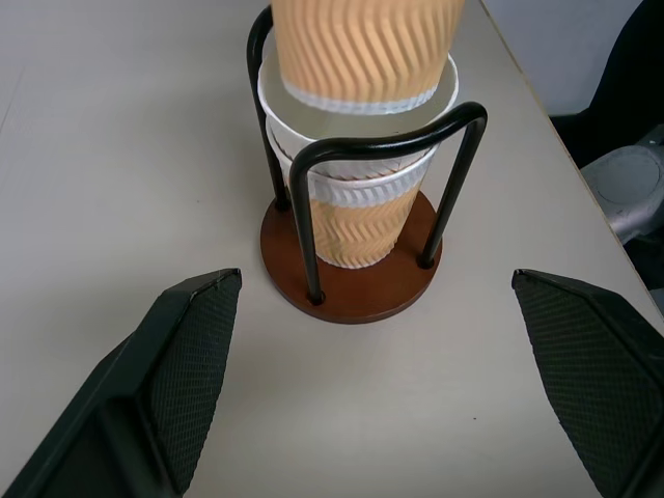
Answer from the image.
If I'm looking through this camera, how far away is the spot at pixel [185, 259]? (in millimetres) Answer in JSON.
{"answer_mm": 225}

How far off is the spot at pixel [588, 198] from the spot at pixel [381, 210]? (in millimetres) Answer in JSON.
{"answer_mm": 162}

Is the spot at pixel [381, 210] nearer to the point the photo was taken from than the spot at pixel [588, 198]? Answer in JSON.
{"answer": true}

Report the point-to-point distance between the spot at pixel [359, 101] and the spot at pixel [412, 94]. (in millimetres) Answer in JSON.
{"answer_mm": 17}

